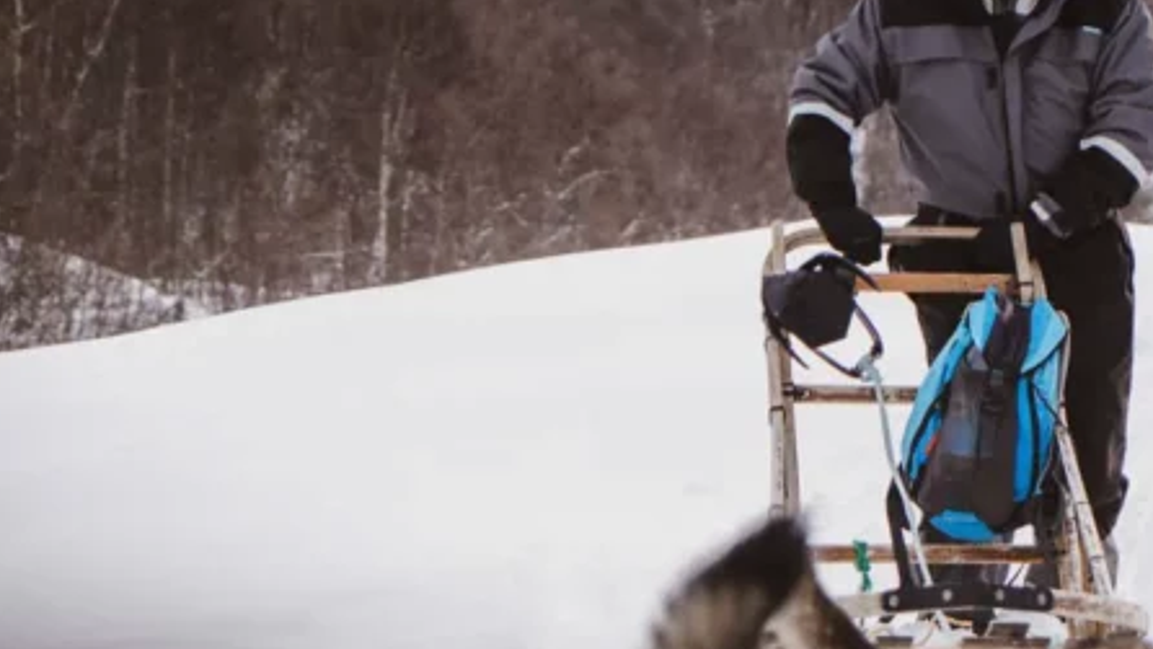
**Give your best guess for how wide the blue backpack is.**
0.9 ft

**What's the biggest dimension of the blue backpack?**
1.6 ft

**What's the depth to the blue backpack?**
15.0 ft

